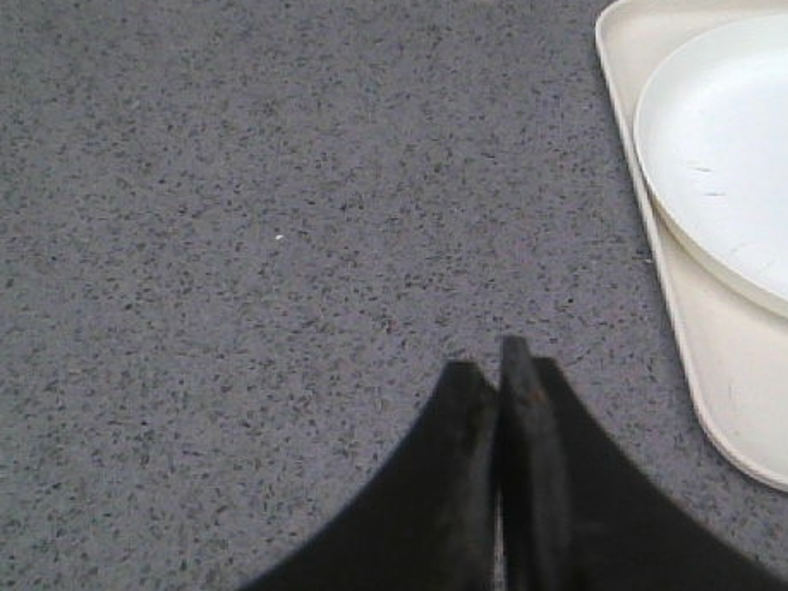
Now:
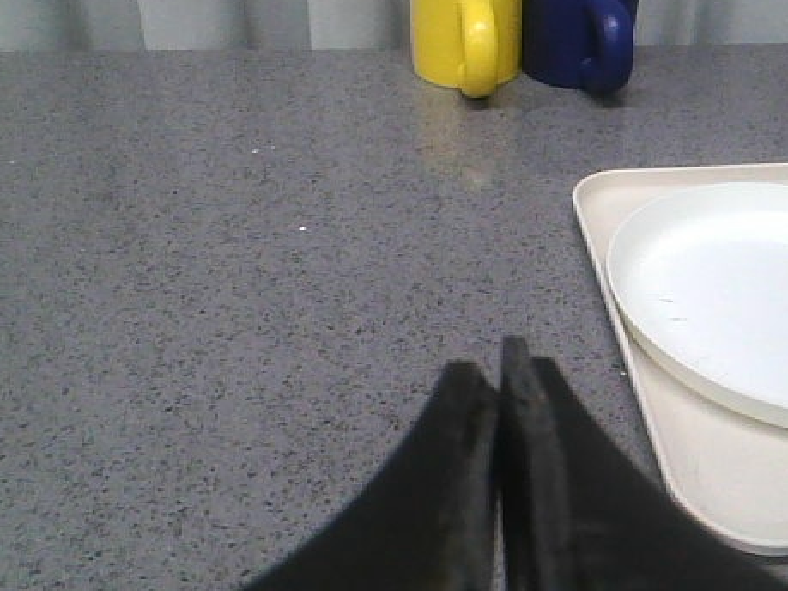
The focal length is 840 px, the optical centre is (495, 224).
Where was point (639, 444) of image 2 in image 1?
[665, 351]
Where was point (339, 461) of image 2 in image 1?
[324, 372]
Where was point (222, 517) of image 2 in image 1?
[194, 442]
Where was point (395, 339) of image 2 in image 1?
[386, 217]
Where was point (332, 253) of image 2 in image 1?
[311, 103]
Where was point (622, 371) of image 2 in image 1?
[647, 259]
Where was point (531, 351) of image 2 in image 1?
[543, 234]
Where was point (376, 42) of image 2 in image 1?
out of view
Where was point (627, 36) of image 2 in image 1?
out of view
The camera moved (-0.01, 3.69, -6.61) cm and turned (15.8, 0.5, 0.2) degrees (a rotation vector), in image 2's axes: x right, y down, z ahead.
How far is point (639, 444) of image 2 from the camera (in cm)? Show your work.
Match in image 1: (665, 351)
Lens distortion: small
Without the rotation = (665, 351) rotated by (-15.8, -0.5, -0.2) degrees = (672, 604)
Parallax in y = 604 - 444 = 160 px
Pixels from centre = 604 - 224 = 380 px
Depth = (focal length × move down - pixels from centre × move ahead) / parallax = (840 × 3.69 - 380 × (-6.61)) / 160 = (3099.6 - (-2511.8)) / 160 = 5611.4 / 160 = 35.1 cm
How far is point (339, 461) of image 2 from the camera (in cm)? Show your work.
Match in image 1: (324, 372)
Lens distortion: small
Without the rotation = (324, 372) rotated by (-15.8, -0.5, -0.2) degrees = (301, 631)
Parallax in y = 631 - 461 = 170 px
Pixels from centre = 631 - 224 = 407 px
Depth = (focal length × move down - pixels from centre × move ahead) / parallax = (840 × 3.69 - 407 × (-6.61)) / 170 = (3099.6 - (-2690.27)) / 170 = 5789.87 / 170 = 34.1 cm
